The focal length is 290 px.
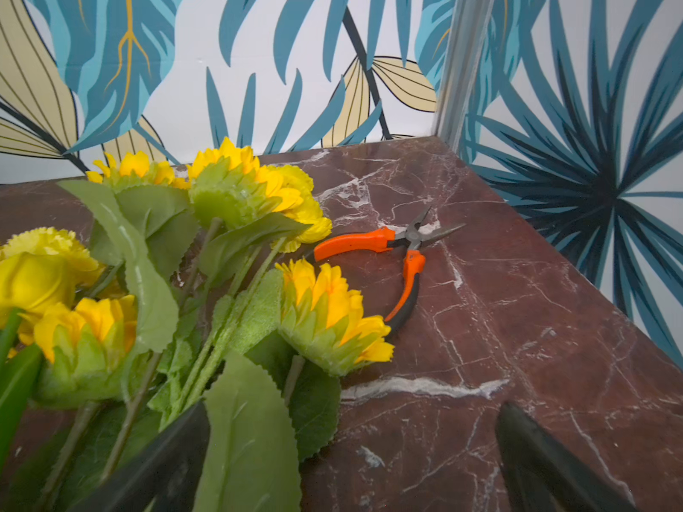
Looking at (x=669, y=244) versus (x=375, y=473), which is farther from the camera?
(x=669, y=244)

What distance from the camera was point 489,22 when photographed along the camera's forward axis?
368 millimetres

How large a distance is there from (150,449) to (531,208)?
0.413 meters

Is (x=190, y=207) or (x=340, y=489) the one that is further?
(x=190, y=207)

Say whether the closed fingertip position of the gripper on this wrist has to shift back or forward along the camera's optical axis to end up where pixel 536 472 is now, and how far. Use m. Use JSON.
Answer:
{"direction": "back", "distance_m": 0.020}

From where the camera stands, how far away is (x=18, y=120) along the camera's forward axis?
1.163 feet

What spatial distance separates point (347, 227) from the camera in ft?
0.989

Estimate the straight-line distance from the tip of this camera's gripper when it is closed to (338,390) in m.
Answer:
0.094

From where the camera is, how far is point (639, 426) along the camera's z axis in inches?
6.73

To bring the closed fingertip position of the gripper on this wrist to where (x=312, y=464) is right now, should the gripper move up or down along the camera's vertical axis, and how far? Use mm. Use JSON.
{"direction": "down", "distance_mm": 60}

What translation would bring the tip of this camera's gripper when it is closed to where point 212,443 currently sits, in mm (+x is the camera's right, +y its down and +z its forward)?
(-62, 31, 39)

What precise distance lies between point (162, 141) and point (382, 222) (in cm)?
32.7

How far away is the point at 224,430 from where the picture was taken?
0.136 metres

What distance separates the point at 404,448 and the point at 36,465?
193 mm

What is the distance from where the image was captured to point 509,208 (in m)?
0.320

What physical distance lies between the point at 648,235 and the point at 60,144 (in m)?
0.652

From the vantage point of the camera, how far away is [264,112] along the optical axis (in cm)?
41.1

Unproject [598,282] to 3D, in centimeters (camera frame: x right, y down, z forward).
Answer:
(26.5, 2.6, 28.7)

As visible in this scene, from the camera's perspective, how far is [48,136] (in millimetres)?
371

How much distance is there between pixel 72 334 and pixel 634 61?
0.427 metres

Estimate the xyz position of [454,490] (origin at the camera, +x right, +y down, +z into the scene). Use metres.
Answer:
(0.061, 0.117, 0.153)

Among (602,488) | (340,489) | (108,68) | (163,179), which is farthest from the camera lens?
(108,68)

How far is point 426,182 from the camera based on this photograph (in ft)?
1.176

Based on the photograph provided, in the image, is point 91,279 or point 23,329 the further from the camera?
point 91,279

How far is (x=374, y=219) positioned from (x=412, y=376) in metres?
0.161

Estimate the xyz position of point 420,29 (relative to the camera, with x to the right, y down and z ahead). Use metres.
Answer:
(0.110, -0.292, 0.390)

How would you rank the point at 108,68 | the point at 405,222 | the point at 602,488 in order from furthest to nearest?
the point at 108,68 > the point at 405,222 > the point at 602,488
